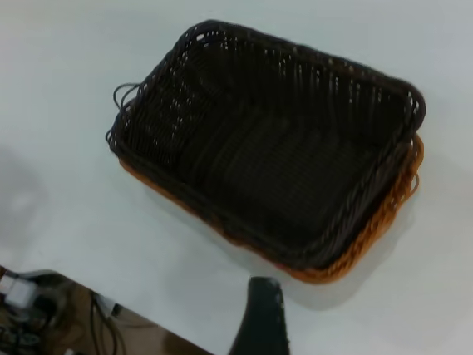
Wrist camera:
Operator: Looking at the black basket, how wide is it?
1: 20.9 centimeters 2: 10.0 centimeters
Robot: 1
Operator: The black basket, length end to end?
1: 14.9 centimeters 2: 29.8 centimeters
Robot: 2
Operator: How far does the black basket lie from the point of view of this shot?
1: 61.9 centimeters 2: 105.8 centimeters 3: 36.2 centimeters
Robot: 1
